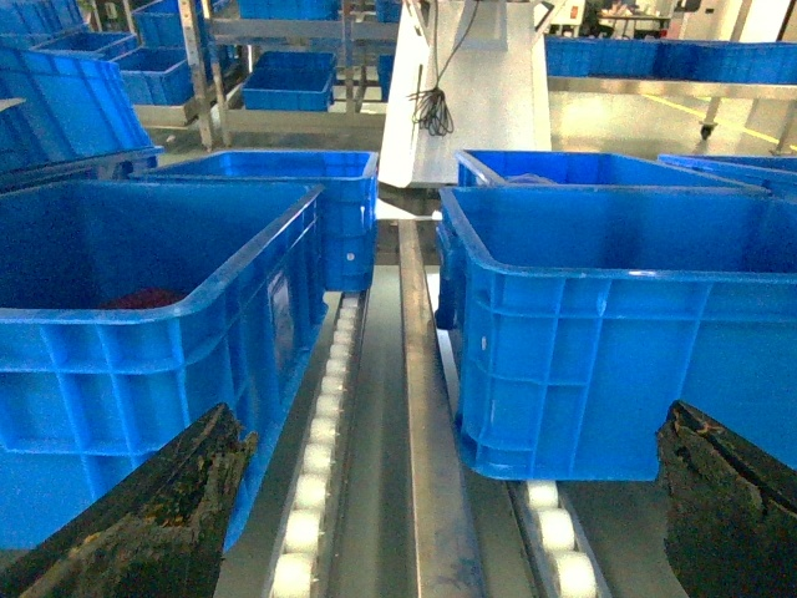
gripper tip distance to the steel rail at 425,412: 30.5 cm
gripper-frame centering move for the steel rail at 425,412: 0.5 cm right, then 20.3 cm down
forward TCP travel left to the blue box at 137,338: 11.8 cm
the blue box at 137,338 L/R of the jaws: left
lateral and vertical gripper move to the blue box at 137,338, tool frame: 13.3 cm left, then 5.8 cm down
